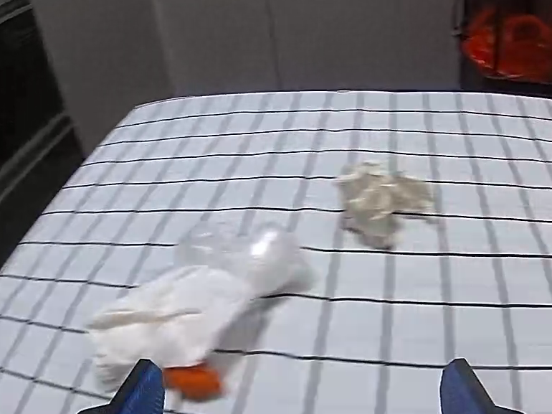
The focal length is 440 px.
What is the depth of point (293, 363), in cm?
25.6
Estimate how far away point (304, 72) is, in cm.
119.9
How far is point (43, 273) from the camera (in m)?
0.345
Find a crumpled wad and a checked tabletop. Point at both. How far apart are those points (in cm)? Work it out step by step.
Crumpled wad: at (383, 201), depth ≈ 30.5 cm
Checked tabletop: at (515, 319), depth ≈ 25.7 cm
Offset across the image ≈ 11.2 cm
Depth offset = 30.5 - 25.7 = 4.8 cm
Distance = sqrt(offset across the image^2 + depth offset^2) = sqrt(11.2^2 + 4.8^2) = 12.2 cm
